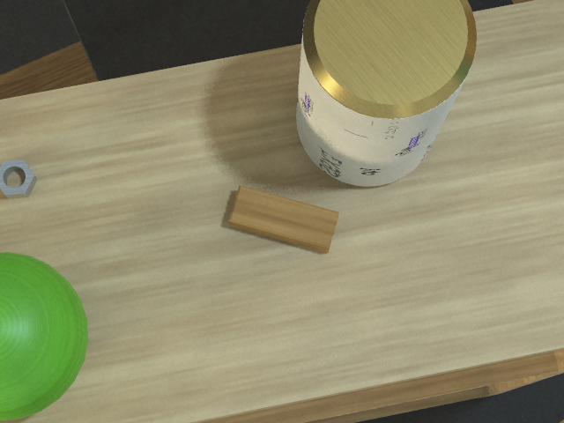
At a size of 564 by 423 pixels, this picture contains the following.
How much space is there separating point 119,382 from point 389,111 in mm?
188

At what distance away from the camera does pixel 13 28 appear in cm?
207.5

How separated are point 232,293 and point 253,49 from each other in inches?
22.86

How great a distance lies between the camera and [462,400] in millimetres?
1176

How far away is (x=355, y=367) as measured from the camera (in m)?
0.559

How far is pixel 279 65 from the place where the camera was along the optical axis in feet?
1.928

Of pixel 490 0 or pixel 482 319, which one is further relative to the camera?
pixel 490 0

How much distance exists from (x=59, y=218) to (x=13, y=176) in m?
0.030

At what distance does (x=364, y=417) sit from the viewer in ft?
3.844

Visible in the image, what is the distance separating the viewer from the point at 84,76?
1.256 metres

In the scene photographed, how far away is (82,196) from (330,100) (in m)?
0.157

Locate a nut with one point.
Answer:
[26, 184]

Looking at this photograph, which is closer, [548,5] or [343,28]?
[343,28]

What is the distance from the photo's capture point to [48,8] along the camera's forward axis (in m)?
2.083

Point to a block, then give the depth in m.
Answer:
[284,218], 0.560 m

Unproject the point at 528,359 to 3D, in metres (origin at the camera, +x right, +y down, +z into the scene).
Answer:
(0.174, 0.105, 0.872)

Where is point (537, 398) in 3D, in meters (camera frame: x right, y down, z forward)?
(0.247, 0.181, 1.193)

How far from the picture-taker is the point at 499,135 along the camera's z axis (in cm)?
58.2

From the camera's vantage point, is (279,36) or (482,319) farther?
(279,36)
